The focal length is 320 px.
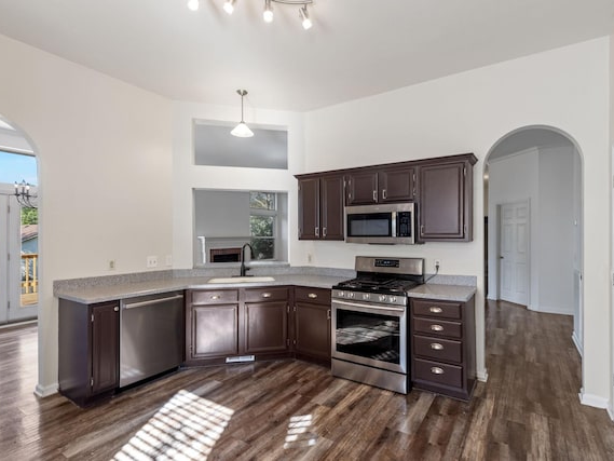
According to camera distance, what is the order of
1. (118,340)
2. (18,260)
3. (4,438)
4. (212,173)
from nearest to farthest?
(4,438) → (118,340) → (212,173) → (18,260)

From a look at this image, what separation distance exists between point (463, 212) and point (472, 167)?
458 mm

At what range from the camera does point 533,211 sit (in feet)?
19.3

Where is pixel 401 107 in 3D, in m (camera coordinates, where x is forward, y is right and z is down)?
(3.64, 1.08, -1.40)

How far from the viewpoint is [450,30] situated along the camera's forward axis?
2.57 m

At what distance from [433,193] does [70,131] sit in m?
3.54

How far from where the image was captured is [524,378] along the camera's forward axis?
3.12 metres

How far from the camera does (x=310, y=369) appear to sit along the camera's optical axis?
11.3 ft

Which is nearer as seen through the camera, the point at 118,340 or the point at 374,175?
the point at 118,340

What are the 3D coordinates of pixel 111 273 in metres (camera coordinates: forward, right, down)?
(3.46, -2.04, 0.45)

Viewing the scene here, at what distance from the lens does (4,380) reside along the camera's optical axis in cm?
327

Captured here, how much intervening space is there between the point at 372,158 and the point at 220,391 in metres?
2.95

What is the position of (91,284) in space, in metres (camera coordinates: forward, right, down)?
(3.29, -2.13, 0.54)

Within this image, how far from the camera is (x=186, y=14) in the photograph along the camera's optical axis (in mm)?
2437

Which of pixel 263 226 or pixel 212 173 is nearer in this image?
pixel 212 173

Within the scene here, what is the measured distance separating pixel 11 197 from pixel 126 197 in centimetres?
312

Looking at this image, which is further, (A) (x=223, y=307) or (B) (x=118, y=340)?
(A) (x=223, y=307)

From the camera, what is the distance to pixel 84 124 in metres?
3.28

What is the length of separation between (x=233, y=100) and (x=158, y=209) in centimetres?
160

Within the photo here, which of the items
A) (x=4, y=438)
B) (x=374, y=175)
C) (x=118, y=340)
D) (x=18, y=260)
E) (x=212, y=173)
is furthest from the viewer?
(x=18, y=260)

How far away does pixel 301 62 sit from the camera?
3098 millimetres

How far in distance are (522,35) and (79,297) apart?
14.1ft

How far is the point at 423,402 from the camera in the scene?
2.72 metres
